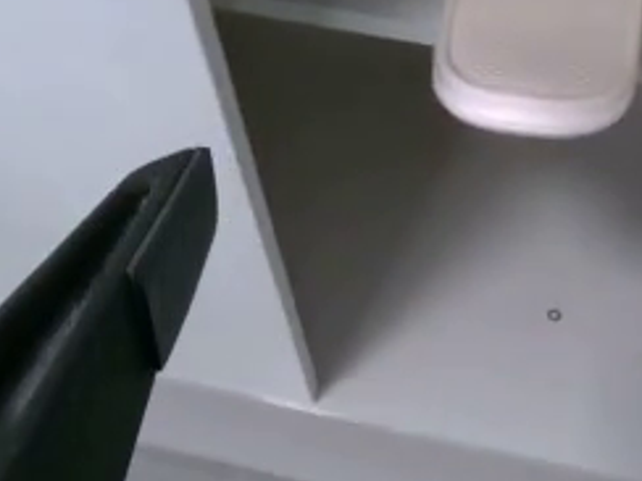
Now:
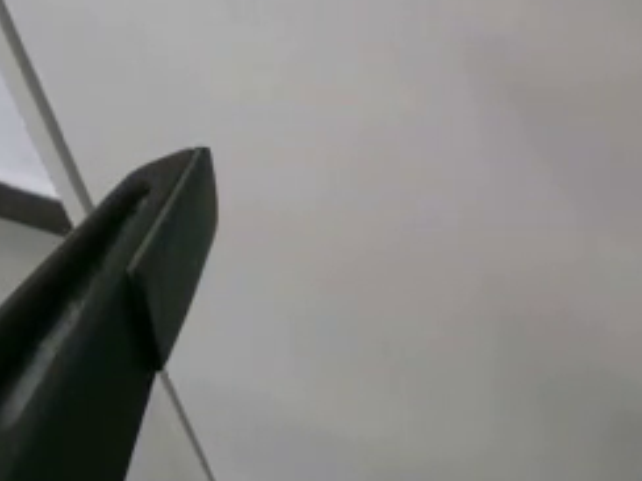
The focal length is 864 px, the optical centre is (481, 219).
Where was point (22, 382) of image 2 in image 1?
on the gripper
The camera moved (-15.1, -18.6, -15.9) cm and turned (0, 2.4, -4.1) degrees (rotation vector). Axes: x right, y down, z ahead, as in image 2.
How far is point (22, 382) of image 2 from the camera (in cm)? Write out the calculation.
Match in image 1: it moves with the camera, so can't triangulate
Depth ≈ 8.1 cm
